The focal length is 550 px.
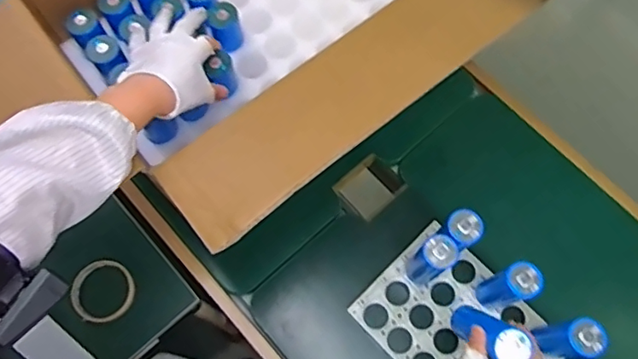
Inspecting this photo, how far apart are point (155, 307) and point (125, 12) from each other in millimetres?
409

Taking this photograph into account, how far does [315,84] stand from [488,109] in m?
0.388

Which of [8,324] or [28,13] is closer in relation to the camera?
[8,324]

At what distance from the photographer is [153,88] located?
562mm

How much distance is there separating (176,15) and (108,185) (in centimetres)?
26.0

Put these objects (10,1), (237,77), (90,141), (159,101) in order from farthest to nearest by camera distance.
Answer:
(237,77), (10,1), (159,101), (90,141)

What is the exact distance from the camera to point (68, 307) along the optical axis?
0.759 meters

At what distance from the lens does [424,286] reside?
72.8 cm

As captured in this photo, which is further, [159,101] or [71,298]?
[71,298]

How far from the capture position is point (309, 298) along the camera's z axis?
778 millimetres

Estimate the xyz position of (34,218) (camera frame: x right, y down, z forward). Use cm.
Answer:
(-24.3, 3.3, 46.2)

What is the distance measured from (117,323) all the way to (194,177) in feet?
1.171

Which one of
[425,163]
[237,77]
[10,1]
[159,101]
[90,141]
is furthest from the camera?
[425,163]

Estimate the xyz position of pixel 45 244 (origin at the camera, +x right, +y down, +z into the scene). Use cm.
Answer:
(-24.2, 5.7, 47.9)

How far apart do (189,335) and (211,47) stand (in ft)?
3.089

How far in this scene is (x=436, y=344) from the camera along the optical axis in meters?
0.711

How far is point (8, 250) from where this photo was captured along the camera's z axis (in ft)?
1.470

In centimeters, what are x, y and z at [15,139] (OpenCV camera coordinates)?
(-27.2, -3.6, 48.5)

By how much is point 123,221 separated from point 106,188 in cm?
32.9

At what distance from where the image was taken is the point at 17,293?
457 mm

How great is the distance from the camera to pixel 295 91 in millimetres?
570

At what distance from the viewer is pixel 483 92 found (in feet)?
2.783
